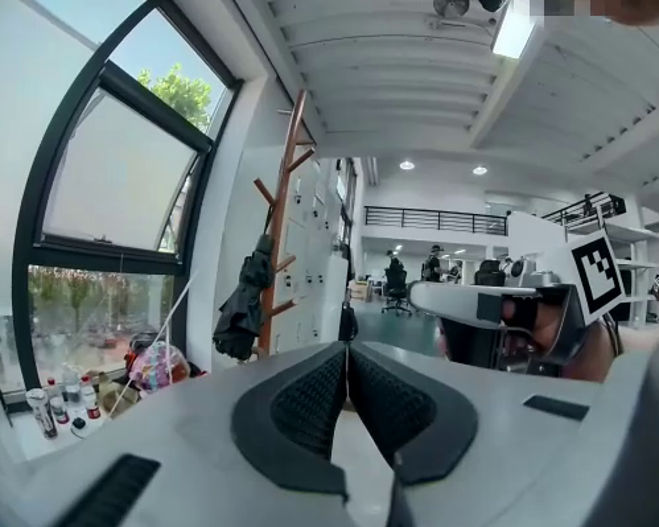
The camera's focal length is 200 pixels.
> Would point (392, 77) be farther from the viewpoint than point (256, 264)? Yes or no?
Yes.
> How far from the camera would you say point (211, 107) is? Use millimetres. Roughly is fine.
1109 mm.
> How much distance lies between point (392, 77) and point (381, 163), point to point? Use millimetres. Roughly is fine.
3854 mm.
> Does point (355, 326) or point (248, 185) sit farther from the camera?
Point (355, 326).
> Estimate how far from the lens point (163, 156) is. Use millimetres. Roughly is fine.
910 mm.
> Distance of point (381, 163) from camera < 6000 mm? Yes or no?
Yes.
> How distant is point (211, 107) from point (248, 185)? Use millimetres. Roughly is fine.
802 mm.
